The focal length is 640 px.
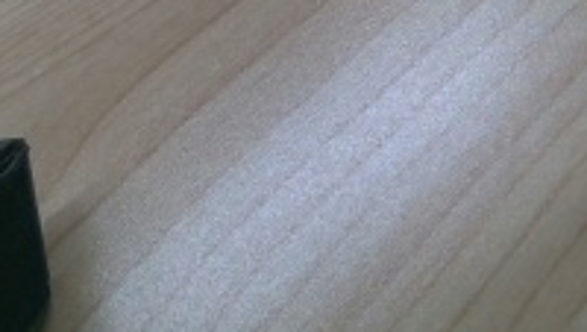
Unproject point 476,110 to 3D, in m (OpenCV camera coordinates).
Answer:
(0.031, -0.009, 0.108)

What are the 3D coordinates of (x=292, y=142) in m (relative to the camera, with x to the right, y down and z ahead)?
(0.000, -0.004, 0.106)

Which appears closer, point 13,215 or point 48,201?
point 13,215

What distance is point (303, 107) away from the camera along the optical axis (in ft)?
0.355

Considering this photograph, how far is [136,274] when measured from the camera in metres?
0.097

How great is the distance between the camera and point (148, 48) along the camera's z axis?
11.3 cm

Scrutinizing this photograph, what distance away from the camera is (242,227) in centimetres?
10.0

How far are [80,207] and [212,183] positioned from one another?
0.069 ft

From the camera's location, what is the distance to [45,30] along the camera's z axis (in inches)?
4.53

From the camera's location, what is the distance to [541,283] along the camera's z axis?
3.77 inches

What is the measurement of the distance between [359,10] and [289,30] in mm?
14

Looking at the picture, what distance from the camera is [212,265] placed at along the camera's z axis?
98mm

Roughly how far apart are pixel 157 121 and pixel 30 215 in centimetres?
3.1

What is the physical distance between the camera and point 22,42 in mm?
114

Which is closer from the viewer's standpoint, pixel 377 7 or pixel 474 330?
pixel 474 330

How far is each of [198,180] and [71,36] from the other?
0.120 ft

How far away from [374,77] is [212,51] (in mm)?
29

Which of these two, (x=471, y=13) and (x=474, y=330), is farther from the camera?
(x=471, y=13)

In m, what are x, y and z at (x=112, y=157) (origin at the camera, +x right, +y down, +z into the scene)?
(-0.029, -0.001, 0.105)

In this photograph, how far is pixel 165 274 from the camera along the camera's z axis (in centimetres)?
9.7

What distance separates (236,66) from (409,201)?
3.8 centimetres
